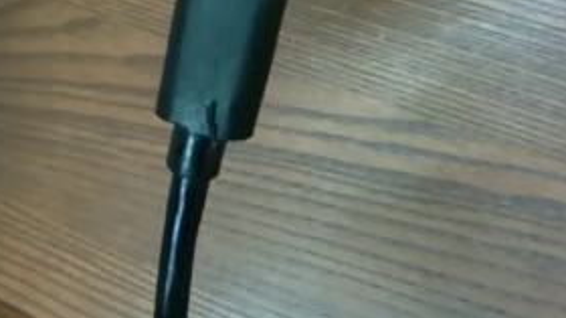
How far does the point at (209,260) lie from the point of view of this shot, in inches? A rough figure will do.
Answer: 14 inches
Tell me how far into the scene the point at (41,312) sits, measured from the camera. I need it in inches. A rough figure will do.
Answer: 15 inches
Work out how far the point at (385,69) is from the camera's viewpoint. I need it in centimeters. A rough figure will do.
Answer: 31 centimeters
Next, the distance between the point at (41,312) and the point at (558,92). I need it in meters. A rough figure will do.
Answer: 0.30 meters
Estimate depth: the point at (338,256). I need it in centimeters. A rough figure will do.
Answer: 33 centimeters
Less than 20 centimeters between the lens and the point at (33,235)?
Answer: no
